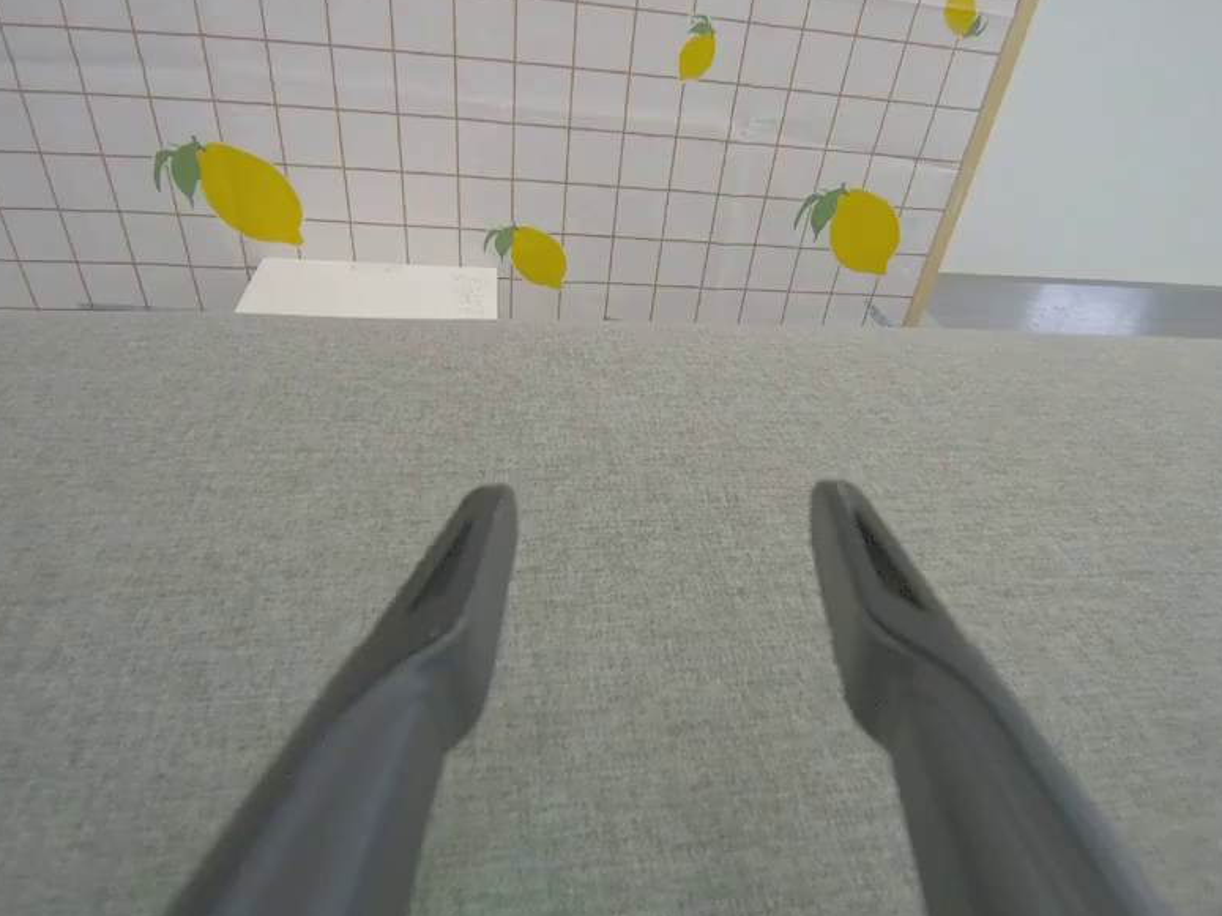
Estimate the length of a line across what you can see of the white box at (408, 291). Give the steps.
Physical size ~ 22.3 cm
Opposite edges: (246, 285), (498, 295)
Size in the image = sqrt((498 - 246)**2 + (295 - 285)**2) = 252 px
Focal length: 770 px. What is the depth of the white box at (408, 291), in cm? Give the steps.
Depth = focal length * physical size / size in the image = 770 * 22.3 / 252 = 68.1 cm
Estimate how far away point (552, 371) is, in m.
0.241
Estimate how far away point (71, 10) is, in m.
0.575
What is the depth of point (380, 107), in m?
0.654
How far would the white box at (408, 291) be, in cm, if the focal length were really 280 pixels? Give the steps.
Depth = focal length * physical size / size in the image = 280 * 22.3 / 252 = 24.8 cm
